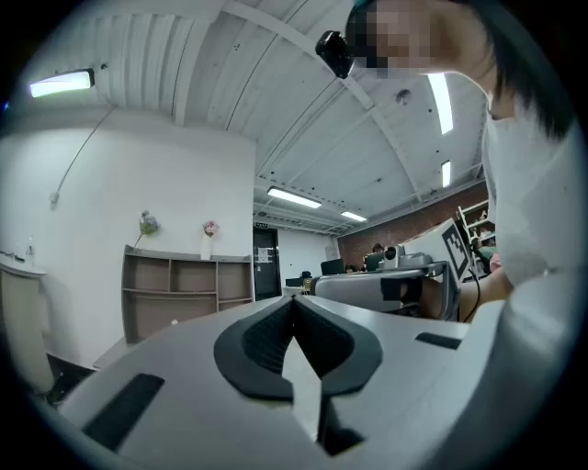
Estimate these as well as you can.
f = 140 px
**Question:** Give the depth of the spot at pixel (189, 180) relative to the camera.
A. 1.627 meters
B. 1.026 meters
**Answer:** B. 1.026 meters

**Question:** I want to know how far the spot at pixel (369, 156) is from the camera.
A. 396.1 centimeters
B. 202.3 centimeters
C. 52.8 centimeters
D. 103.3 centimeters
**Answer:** B. 202.3 centimeters

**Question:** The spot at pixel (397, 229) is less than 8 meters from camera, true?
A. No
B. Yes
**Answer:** B. Yes

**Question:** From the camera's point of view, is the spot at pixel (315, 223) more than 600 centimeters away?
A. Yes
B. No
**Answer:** B. No

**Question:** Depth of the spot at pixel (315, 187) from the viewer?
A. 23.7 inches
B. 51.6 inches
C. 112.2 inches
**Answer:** C. 112.2 inches

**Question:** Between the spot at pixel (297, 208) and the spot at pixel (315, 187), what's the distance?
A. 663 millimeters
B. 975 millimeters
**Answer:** B. 975 millimeters

